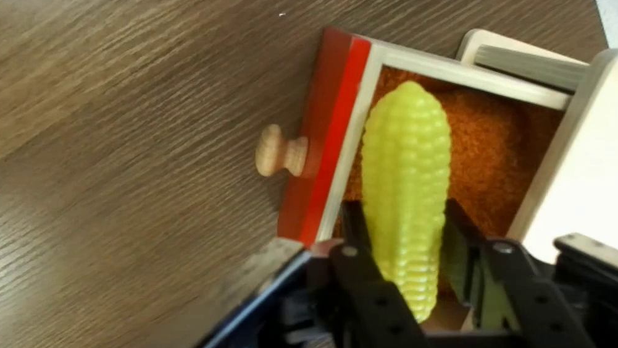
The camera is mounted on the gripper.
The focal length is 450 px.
Operator: Measure the round wooden knob @ (279, 151) to the point at (267, 92), straight line.
Robot: 3.3 cm
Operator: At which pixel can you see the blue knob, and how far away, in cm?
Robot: no blue knob visible
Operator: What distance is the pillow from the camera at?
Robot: can't see any pillow
